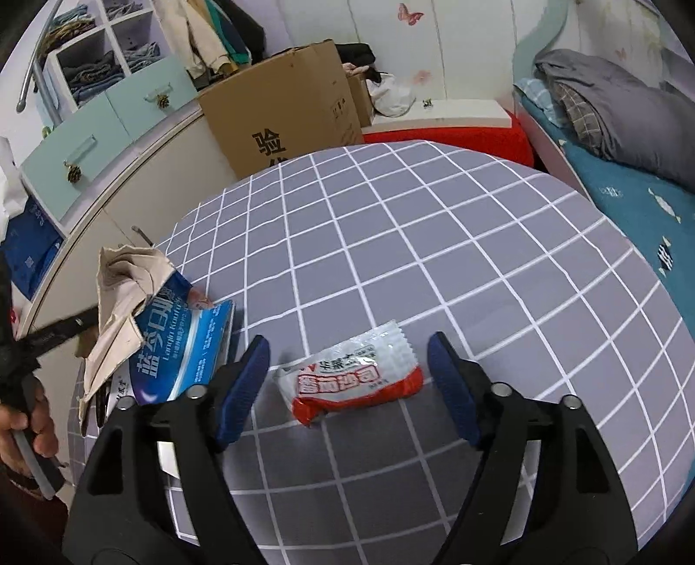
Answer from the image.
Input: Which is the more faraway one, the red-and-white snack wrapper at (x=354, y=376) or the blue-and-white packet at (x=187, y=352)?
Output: The blue-and-white packet
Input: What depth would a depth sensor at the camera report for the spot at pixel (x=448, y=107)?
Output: About 1050 mm
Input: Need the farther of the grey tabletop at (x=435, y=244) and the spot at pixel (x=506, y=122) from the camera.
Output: The spot at pixel (x=506, y=122)
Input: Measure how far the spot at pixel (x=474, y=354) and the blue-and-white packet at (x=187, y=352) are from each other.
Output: About 161 mm
